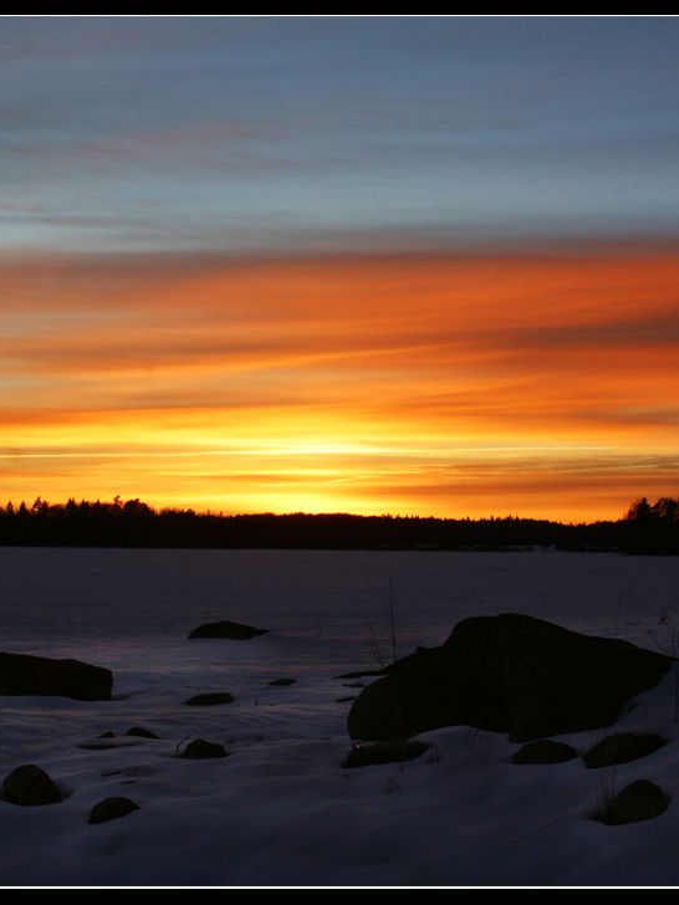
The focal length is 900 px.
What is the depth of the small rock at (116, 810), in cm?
651.6
